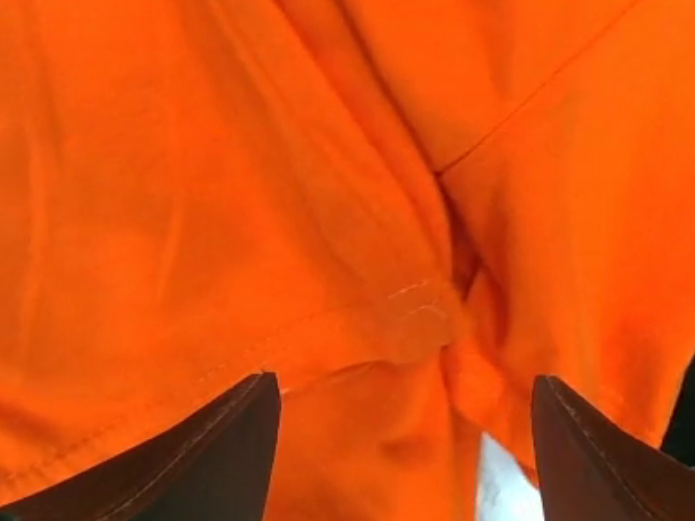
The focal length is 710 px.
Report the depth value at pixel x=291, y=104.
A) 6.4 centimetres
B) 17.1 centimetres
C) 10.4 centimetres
B
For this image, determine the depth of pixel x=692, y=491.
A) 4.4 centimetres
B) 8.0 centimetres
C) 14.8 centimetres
B
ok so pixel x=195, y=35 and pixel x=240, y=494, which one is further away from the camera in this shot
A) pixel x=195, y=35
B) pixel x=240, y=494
A
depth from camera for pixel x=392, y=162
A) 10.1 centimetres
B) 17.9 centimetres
B
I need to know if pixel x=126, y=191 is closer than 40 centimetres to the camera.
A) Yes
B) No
A
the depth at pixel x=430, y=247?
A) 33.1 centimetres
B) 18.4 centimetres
B
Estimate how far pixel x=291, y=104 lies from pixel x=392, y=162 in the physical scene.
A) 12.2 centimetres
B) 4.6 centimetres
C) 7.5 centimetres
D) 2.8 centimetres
D
